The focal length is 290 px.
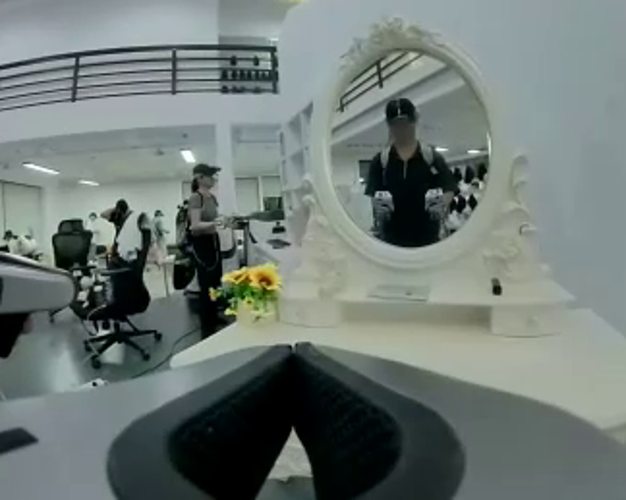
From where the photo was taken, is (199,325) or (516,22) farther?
(199,325)

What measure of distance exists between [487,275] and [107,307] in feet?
7.909

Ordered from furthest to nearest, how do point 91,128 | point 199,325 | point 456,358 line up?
point 91,128 > point 199,325 > point 456,358

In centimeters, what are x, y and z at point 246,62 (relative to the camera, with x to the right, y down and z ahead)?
(-101.9, -290.2, 389.2)

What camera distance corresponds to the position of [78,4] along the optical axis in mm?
2943

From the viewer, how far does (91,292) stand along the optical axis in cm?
194.3

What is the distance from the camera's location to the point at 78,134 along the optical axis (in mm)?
3346

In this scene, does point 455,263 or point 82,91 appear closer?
point 455,263

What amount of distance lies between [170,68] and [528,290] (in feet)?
15.966

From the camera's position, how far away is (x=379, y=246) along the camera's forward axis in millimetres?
809

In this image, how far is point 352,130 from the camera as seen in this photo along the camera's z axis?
84.4 cm

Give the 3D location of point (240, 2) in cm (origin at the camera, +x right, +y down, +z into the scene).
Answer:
(-121.6, -426.5, 389.2)

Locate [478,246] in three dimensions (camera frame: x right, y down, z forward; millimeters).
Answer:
(422, -1, 705)

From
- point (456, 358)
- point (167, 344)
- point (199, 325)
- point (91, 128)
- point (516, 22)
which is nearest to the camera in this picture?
point (456, 358)

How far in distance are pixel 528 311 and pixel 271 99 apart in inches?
172.00

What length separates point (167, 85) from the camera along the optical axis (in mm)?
3618

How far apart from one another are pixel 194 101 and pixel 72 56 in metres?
2.237

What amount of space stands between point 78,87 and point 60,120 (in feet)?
1.893

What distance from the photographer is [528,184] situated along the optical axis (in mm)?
694

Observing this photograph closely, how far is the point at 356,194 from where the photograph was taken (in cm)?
86.5

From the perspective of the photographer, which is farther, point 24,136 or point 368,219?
point 24,136

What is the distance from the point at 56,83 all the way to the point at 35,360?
4.077 meters

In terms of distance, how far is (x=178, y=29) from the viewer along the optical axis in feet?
11.647
